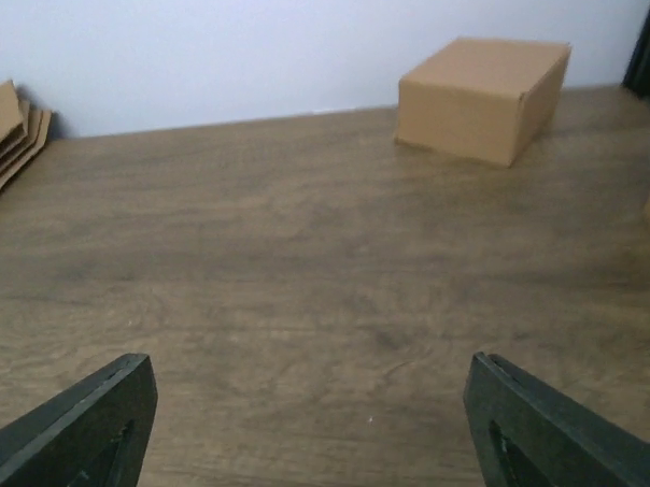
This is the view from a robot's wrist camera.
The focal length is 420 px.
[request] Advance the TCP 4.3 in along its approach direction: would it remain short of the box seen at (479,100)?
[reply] Yes.
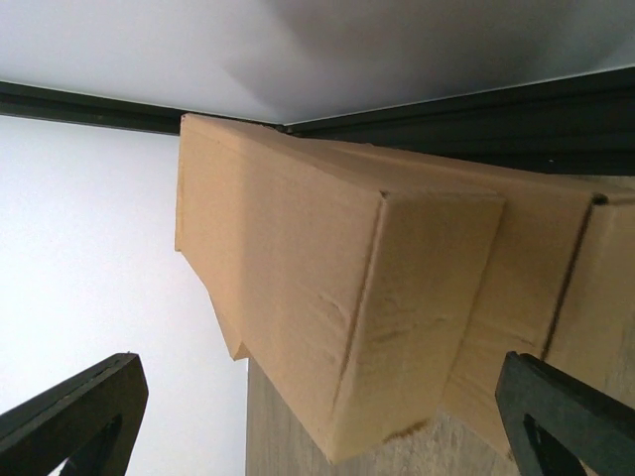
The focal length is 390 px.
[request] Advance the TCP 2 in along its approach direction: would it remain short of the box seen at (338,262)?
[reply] No.
